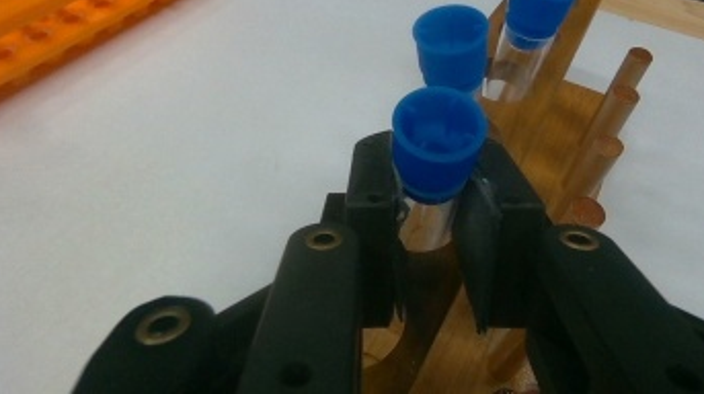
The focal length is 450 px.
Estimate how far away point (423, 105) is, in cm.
7.0
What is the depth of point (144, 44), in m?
0.300
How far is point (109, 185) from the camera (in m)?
0.222
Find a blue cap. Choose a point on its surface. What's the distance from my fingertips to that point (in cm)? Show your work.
Where the fingertips would meet: pixel (415, 181), depth ≈ 11.2 cm
Blue cap: pixel (450, 29), depth ≈ 8.1 cm
Ahead = object depth - fingertip depth = 8.1 - 11.2 = -3.1 cm
Right of the fingertips ≈ 0.4 cm
Down from the fingertips ≈ -3.0 cm
Total distance = √(ahead² + right² + down²) = √((-3.1)² + 0.4² + (-3.0)²) = 4.3 cm
